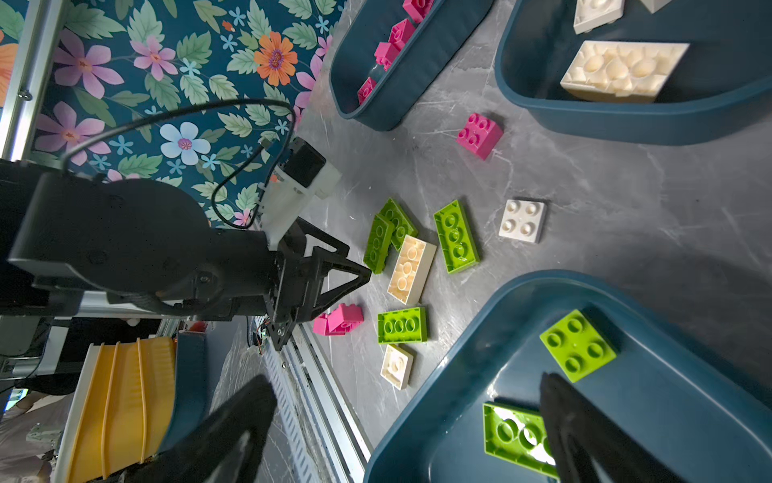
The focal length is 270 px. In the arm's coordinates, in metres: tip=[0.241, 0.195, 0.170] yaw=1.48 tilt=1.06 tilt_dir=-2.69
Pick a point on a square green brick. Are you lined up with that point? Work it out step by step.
Square green brick: pixel (578, 345)
Going straight down, the gripper lands at: (540, 365)
Gap right in the picture ~ 0.032 m
Gap up in the picture ~ 0.013 m
Picture right, in the arm's axes = (cos(yaw), sin(yaw)) = (cos(1.48), sin(1.48)) = (0.091, 0.996)
Picture up, in the arm's axes = (-sin(yaw), cos(yaw)) = (-0.996, 0.091)
Move = gap right * picture right + gap up * picture up = 0.032 * (0.091, 0.996) + 0.013 * (-0.996, 0.091) = (-0.010, 0.033) m
Goal = tip + move = (0.241, 0.195) + (-0.010, 0.033) = (0.231, 0.228) m
Distance to move = sqrt((-0.010)**2 + 0.033**2) = 0.034 m
Lined up (within 0.02 m)? 0.034 >= 0.02, so no
